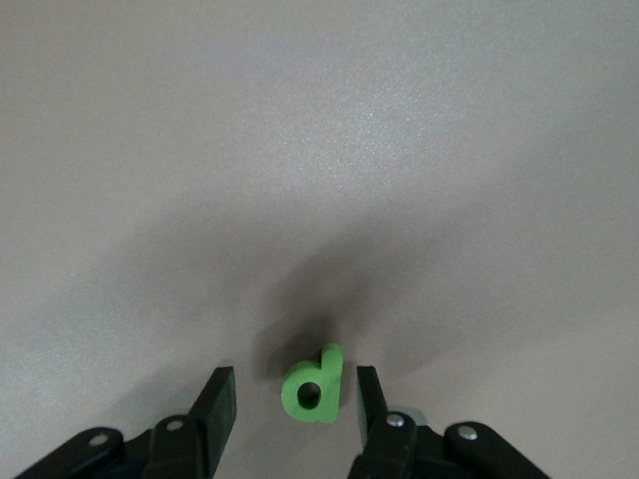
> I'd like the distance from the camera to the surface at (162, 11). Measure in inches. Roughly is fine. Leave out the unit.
6
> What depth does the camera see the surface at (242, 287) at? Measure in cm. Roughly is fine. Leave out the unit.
17
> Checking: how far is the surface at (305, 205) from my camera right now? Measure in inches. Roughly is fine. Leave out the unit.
6
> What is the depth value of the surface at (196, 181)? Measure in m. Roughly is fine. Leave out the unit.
0.16
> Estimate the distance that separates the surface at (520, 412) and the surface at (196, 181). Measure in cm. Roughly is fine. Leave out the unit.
17
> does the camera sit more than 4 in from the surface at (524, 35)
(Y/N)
Y
